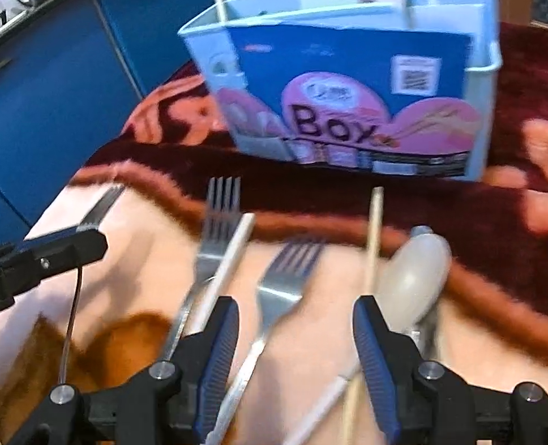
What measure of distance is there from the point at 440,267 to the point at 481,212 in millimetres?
56

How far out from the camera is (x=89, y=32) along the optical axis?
0.553 metres

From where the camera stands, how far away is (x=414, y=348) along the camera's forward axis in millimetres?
87

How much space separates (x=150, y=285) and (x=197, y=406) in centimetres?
14.7

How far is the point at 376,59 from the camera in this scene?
0.463 feet

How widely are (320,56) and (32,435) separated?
0.585 feet

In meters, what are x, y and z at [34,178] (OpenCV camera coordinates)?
(-0.508, -0.091, 0.605)

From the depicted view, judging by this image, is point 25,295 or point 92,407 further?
point 25,295

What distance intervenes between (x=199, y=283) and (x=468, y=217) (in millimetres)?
159

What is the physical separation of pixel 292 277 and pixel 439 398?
114 mm

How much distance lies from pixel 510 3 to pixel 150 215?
144.8cm

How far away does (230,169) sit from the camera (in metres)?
0.256

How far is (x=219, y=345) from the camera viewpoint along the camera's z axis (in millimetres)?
96

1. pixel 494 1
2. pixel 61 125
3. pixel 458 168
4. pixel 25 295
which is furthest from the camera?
pixel 61 125

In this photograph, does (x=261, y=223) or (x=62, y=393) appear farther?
(x=261, y=223)

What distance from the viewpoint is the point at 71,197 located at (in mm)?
304

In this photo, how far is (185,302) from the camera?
0.626 feet

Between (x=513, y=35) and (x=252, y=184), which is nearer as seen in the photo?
(x=252, y=184)

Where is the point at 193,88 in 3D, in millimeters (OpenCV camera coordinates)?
(-93, -152, 369)

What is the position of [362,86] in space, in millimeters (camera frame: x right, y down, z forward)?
(43, -67, 157)

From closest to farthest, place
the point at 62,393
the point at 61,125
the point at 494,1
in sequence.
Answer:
1. the point at 62,393
2. the point at 494,1
3. the point at 61,125

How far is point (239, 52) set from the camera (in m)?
0.172

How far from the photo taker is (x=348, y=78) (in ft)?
0.514
